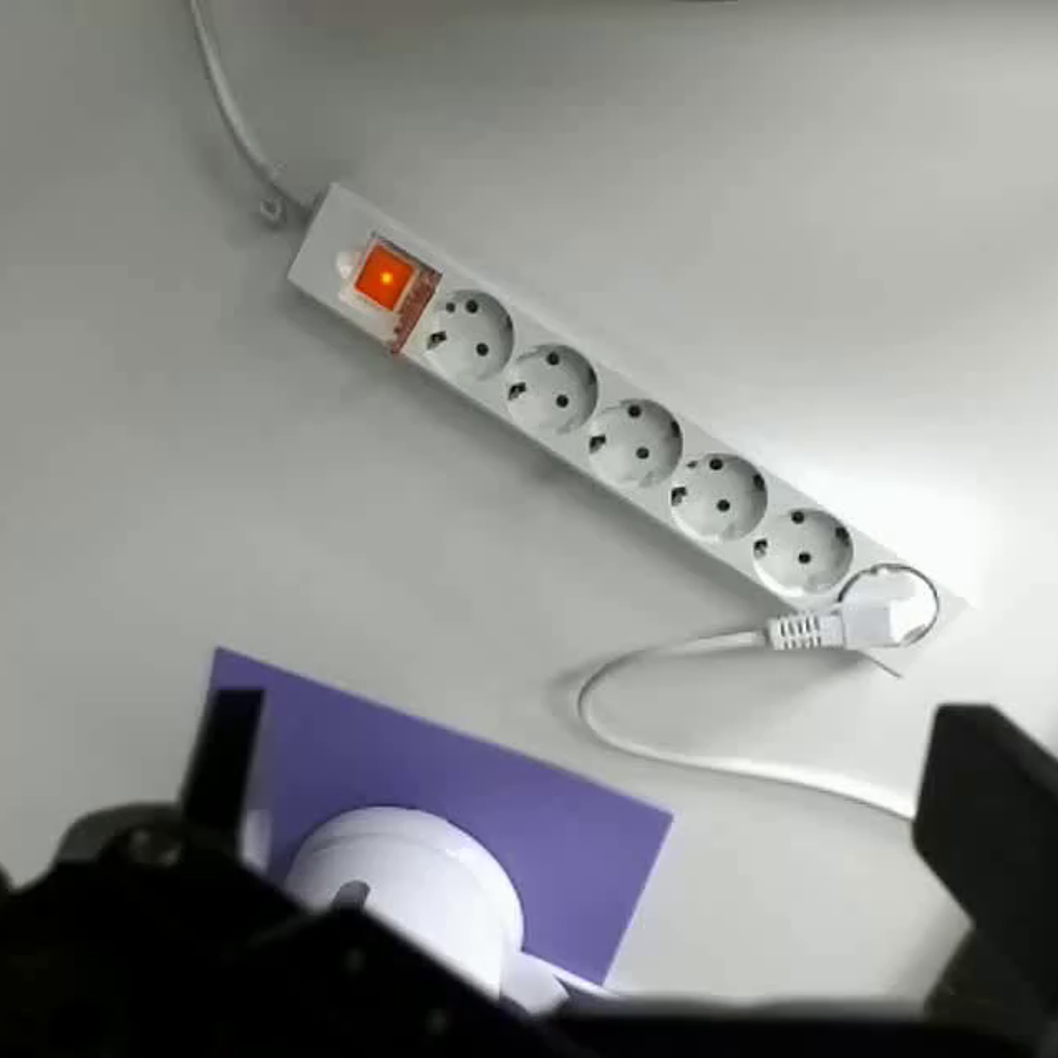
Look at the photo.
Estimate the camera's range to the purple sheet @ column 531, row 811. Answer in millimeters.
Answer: Roughly 650 millimeters.
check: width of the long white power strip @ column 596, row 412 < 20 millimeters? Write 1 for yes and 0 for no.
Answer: 0
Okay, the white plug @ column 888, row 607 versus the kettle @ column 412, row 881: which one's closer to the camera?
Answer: The white plug.
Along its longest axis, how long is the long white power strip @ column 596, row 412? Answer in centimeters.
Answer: Roughly 28 centimeters.
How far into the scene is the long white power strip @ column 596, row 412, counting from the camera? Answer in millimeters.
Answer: Roughly 520 millimeters.
